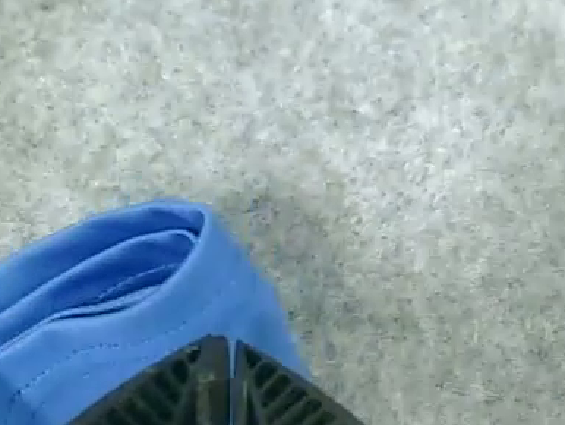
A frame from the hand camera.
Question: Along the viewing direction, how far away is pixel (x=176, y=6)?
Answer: 6.8 inches, roughly.

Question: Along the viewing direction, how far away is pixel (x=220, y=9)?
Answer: 6.9 inches, roughly.

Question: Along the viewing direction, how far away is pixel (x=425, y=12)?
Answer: 7.3 inches, roughly.

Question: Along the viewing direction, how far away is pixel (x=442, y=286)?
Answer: 7.8 inches, roughly.

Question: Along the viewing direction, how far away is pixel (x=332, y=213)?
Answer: 7.4 inches, roughly.

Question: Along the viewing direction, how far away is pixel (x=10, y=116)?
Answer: 6.7 inches, roughly.

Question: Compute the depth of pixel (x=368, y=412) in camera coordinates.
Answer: It's about 8.0 inches away.

